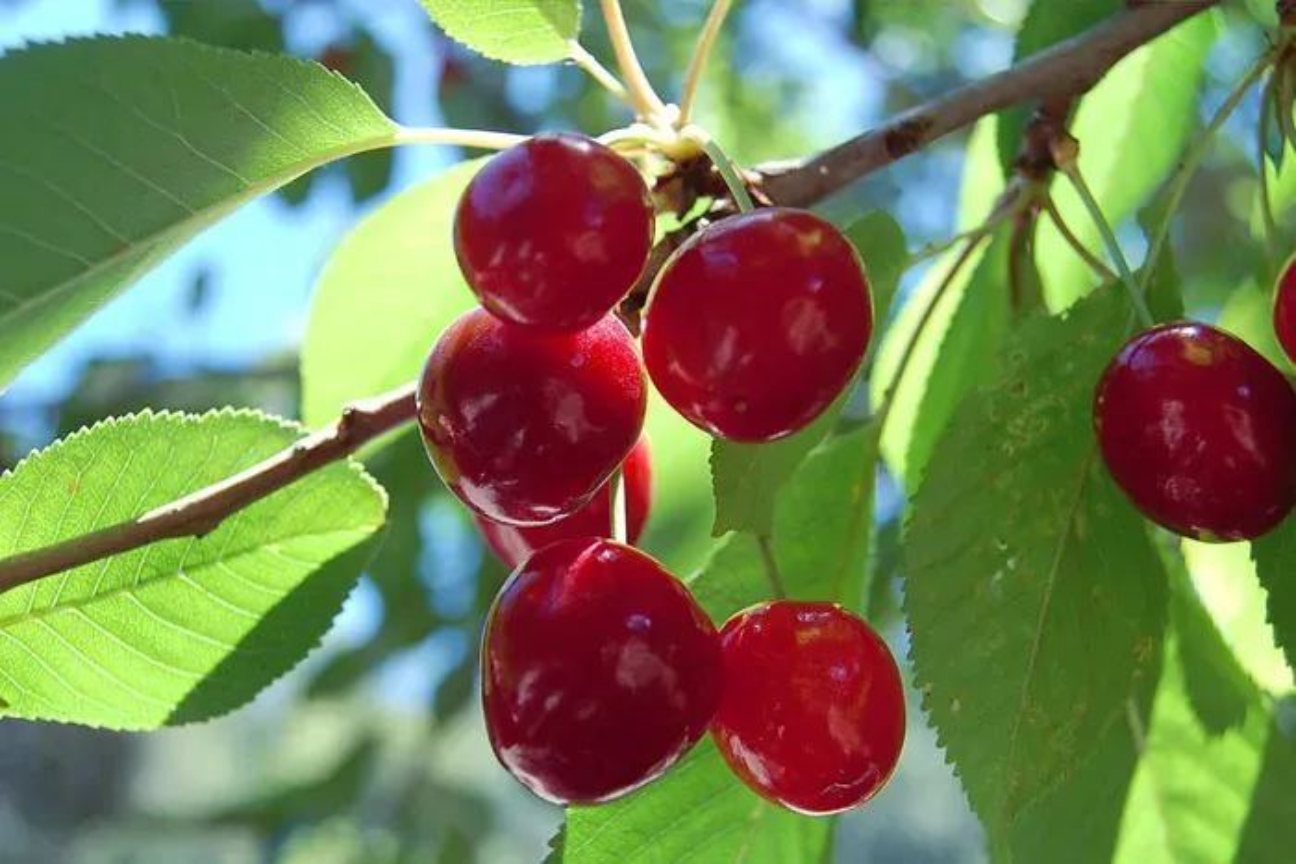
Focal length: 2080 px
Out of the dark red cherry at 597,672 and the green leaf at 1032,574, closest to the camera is the dark red cherry.
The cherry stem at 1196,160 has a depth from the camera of 22 cm.
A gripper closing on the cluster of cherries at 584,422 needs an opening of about 3 cm.
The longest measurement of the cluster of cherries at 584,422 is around 6 cm.
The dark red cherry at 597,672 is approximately 2 cm in width.
